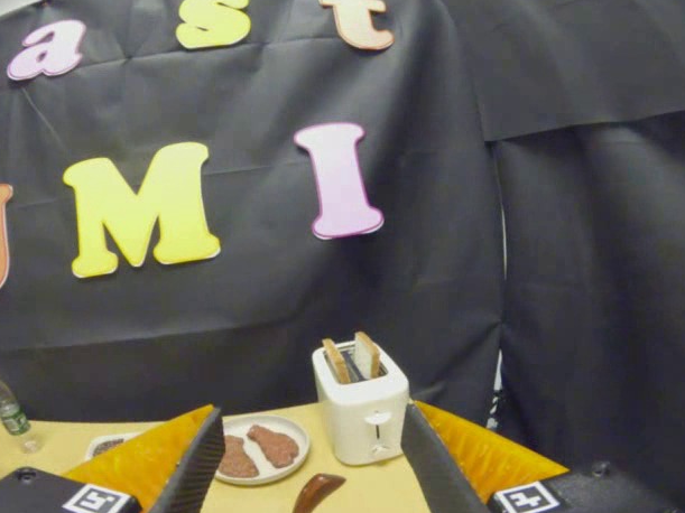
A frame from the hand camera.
As for the white toaster at [361, 411] and the point at [549, 222], the farther away is the point at [549, 222].
As for the point at [93, 42] and the point at [500, 300], the farther away is the point at [500, 300].
As for the point at [170, 30] and the point at [395, 40], the farther away is the point at [395, 40].
From the viewpoint of this photo, the point at [570, 180] is 29.6 inches away.
In the real scene, the white toaster at [361, 411] and the point at [500, 300] are separated by 28.4 inches, point to point.
In this image, the depth of the point at [103, 211] is roughly 27.2 inches.
